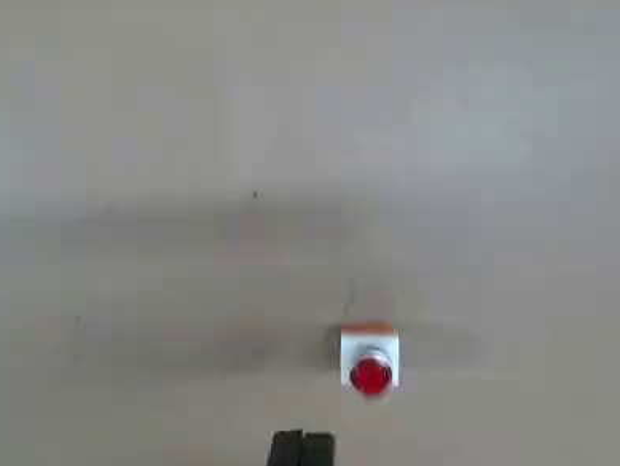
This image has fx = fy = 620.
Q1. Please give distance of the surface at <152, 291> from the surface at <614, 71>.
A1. Approximately 0.347 m.

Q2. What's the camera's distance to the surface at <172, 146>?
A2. Approximately 0.426 m.

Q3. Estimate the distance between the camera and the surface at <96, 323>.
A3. Approximately 0.442 m.

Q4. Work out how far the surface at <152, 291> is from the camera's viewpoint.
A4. Approximately 0.437 m.

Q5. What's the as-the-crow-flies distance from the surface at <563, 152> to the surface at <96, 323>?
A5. Approximately 0.343 m.

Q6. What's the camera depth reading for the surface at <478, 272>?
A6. Approximately 0.417 m.

